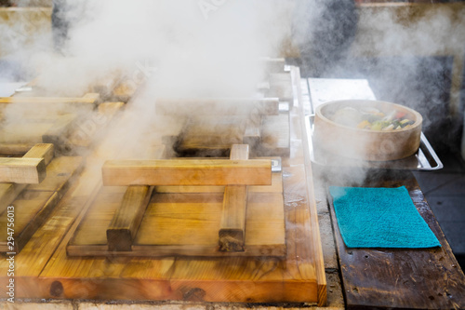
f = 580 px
[INFO] max dimension of the teal towel at x=379, y=218: 27cm.
[INFO] the bamboo steamer basket major axis length: 29cm.
[INFO] range the teal towel at x=379, y=218 to the bamboo steamer basket at x=366, y=137: 28cm.
